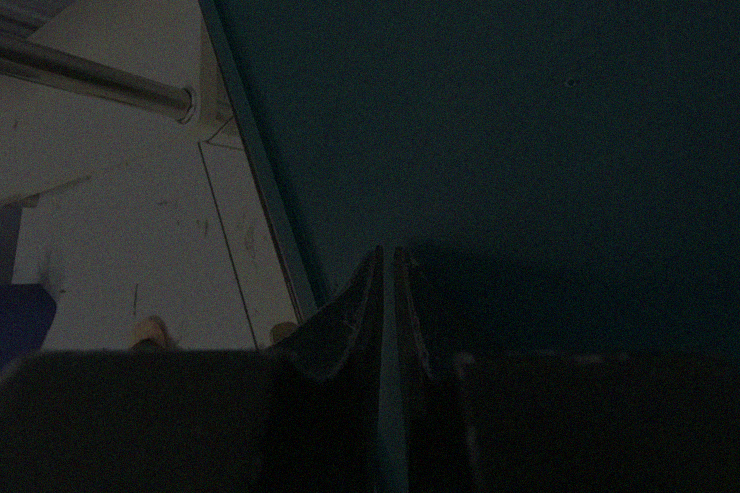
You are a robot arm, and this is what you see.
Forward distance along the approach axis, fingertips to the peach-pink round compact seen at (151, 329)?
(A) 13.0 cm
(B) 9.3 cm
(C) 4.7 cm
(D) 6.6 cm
(A) 13.0 cm
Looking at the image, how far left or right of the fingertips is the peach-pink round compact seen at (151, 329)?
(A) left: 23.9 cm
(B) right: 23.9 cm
(A) left: 23.9 cm
